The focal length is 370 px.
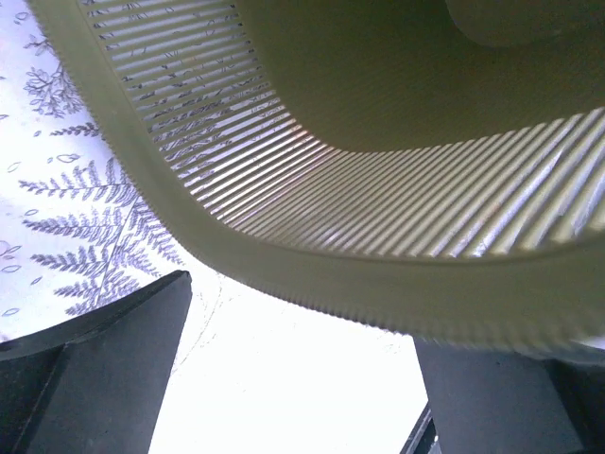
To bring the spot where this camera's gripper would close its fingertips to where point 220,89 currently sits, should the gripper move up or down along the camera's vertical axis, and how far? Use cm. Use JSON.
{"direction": "up", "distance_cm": 10.6}

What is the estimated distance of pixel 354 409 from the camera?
0.312 m

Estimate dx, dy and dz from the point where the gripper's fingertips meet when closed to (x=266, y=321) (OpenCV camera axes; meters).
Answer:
(-0.023, 0.044, 0.110)

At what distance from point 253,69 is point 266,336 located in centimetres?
18.0

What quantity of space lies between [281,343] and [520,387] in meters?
0.210

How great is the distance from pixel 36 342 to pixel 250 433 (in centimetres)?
22.0

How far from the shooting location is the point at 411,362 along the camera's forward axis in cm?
34.6

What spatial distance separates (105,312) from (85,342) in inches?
0.76

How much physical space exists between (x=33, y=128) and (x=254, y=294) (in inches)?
6.11

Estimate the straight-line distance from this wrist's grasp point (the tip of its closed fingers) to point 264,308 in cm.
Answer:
11.6

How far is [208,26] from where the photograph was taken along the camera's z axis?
21.8 centimetres

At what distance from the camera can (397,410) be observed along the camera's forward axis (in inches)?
13.46

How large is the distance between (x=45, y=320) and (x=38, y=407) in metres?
0.153

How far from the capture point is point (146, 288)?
0.120 meters

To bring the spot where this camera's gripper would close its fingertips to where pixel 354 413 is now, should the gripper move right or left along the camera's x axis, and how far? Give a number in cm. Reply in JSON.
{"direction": "right", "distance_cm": 4.7}

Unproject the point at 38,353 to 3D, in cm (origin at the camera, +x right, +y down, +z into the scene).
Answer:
(-5.1, 2.3, 7.0)

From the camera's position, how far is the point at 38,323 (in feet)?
0.618

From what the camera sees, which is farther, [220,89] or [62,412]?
[220,89]

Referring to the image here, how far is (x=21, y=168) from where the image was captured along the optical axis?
178mm

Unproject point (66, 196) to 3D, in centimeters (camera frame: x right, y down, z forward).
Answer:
(-12.4, -1.9, 18.9)

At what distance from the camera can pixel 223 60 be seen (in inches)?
8.85

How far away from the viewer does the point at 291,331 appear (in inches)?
10.67

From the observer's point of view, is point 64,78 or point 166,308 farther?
point 64,78

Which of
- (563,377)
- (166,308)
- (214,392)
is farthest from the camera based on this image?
(214,392)

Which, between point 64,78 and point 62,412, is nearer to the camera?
point 62,412

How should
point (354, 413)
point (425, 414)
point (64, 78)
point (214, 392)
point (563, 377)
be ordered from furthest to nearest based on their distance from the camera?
point (425, 414), point (354, 413), point (214, 392), point (64, 78), point (563, 377)

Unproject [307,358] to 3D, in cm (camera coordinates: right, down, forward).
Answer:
(0.2, 9.7, 28.1)
